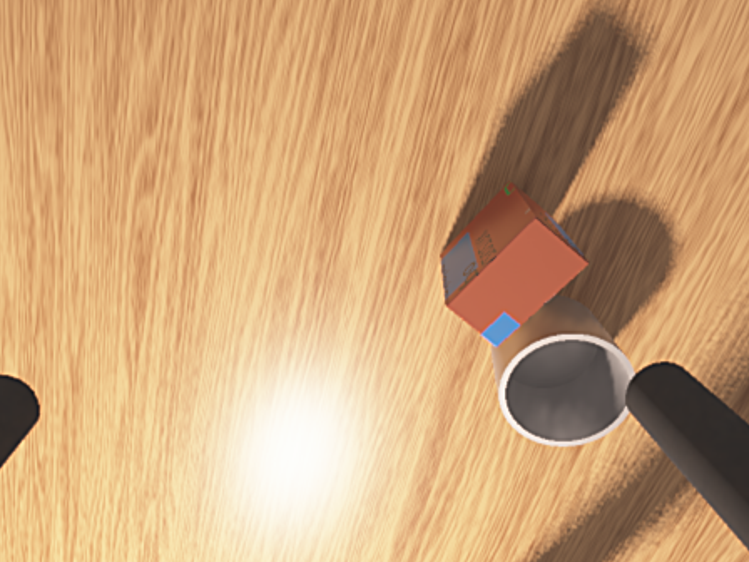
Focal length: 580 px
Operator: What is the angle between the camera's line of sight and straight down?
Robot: 21 deg
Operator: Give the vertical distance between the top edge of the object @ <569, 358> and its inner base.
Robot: 6.3cm
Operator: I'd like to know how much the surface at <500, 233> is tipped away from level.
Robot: 90 deg
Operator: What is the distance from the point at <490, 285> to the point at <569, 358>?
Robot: 14.6cm
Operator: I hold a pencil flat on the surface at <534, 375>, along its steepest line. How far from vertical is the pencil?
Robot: 90 deg
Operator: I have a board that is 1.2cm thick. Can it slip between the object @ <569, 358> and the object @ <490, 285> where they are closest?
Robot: yes
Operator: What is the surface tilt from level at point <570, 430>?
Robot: 89 deg
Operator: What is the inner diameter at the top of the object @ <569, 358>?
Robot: 7.4cm
